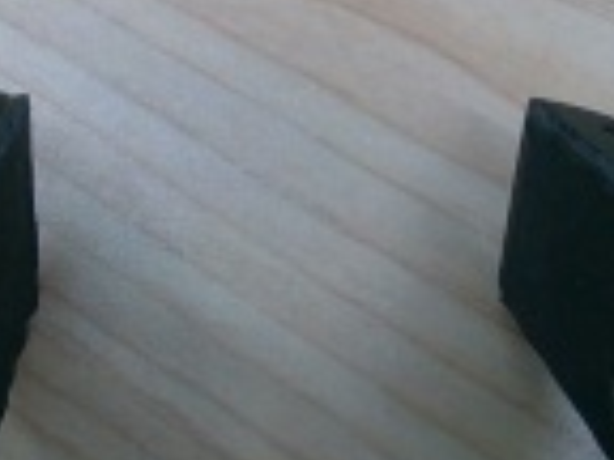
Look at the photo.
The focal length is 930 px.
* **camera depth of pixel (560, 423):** 10.8 centimetres
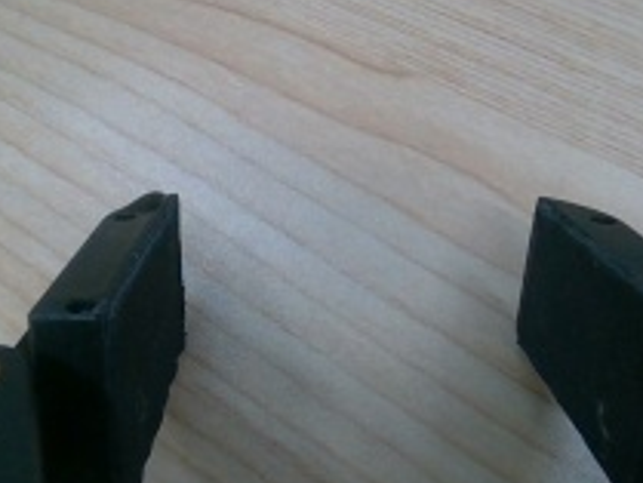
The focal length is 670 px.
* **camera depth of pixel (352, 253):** 11.6 centimetres
